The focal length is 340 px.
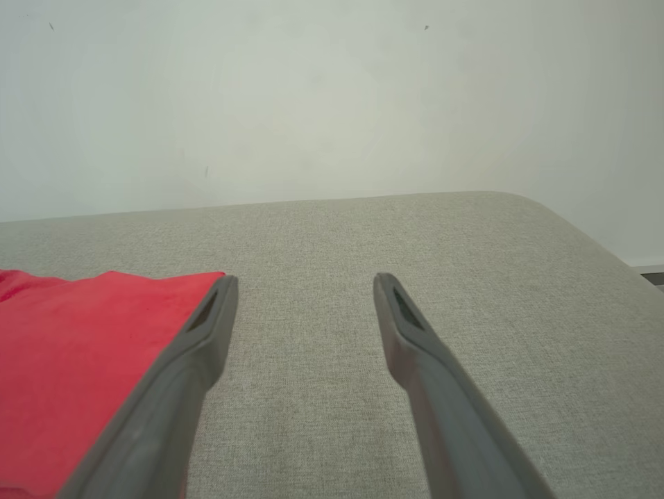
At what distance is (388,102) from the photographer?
1.902 feet

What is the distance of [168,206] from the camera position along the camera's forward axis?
0.64 metres

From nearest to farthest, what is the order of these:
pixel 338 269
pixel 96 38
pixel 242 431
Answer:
pixel 242 431 → pixel 338 269 → pixel 96 38

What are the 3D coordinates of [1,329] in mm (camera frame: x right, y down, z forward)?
(-219, 53, 208)

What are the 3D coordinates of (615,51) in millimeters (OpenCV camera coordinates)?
(447, -312, 558)

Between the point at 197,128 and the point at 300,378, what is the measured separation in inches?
19.99

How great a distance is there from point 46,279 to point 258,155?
40.2 cm

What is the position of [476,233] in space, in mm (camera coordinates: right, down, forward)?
(154, -17, 373)

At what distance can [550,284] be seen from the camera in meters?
0.30

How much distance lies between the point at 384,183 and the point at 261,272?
0.40m

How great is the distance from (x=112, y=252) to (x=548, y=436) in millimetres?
397

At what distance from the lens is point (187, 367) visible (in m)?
0.07

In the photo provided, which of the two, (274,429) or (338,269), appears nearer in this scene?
(274,429)

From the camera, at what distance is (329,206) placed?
44.2 cm

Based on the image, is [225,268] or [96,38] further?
[96,38]

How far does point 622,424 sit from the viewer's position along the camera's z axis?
0.623 ft

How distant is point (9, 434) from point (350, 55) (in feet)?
1.92

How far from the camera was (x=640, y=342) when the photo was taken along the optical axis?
244 millimetres

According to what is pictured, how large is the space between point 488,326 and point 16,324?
33.0 centimetres

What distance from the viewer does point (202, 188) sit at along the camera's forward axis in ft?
2.07

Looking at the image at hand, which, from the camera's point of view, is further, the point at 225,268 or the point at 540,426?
the point at 225,268

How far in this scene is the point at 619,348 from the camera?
23.7 cm

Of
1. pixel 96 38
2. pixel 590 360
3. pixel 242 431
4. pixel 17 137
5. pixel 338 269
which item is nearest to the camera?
pixel 242 431
